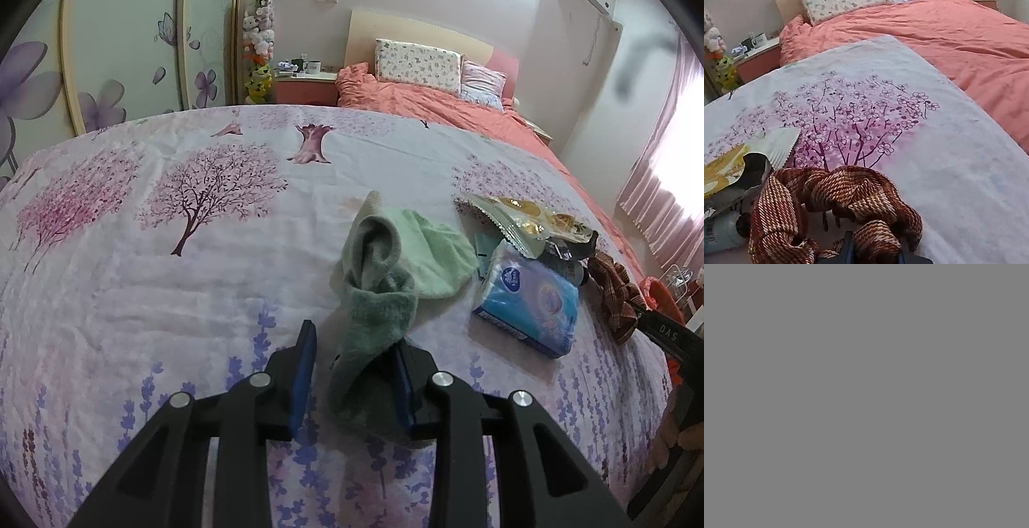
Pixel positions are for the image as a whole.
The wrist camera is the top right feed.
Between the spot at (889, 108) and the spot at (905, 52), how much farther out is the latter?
It's 0.094 metres deeper.
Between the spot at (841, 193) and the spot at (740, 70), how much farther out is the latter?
It's 1.629 metres deeper.
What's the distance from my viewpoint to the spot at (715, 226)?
That's 0.127 metres.
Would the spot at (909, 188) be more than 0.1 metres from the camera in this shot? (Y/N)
Y
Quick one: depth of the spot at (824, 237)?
Looks like 0.130 metres.
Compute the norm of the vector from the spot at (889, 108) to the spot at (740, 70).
Somewhere around 1.903 metres.
